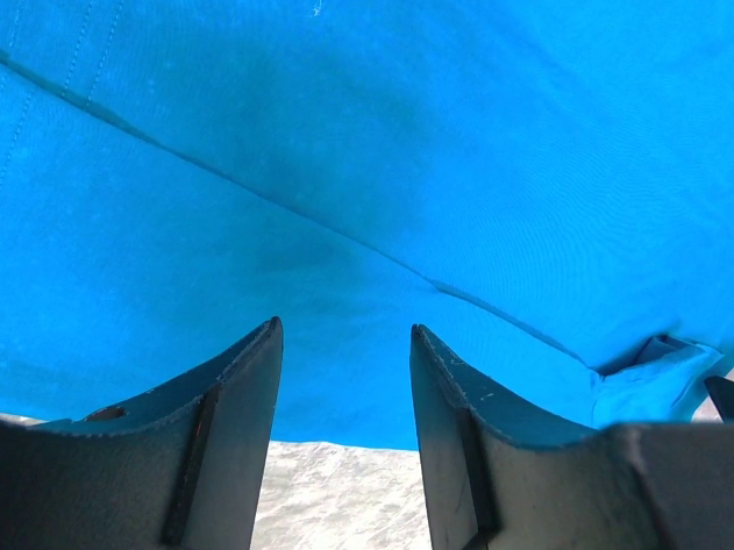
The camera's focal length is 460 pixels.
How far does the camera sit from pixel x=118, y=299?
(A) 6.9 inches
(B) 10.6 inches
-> (A)
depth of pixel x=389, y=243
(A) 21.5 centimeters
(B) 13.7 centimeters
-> (A)
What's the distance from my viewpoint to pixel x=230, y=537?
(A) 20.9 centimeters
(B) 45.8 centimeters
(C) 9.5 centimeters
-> (C)
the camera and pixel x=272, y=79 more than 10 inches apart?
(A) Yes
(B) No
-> (B)
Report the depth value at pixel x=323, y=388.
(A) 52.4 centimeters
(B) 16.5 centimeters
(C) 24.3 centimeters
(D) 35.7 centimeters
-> (C)
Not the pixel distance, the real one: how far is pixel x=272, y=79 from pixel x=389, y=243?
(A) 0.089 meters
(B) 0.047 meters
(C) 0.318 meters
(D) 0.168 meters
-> (A)
